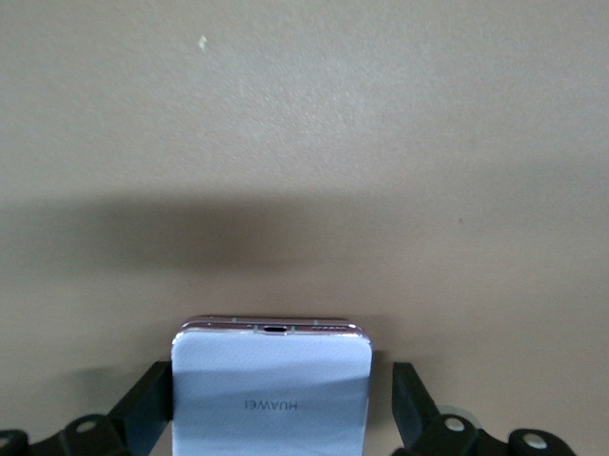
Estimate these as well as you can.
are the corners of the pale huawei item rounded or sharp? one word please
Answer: rounded
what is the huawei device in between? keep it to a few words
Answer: the two black gripper fingers
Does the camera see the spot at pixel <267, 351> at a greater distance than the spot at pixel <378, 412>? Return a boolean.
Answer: false
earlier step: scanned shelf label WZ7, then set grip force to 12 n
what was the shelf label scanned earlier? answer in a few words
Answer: shelf label WZ7
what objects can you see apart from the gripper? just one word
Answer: phone
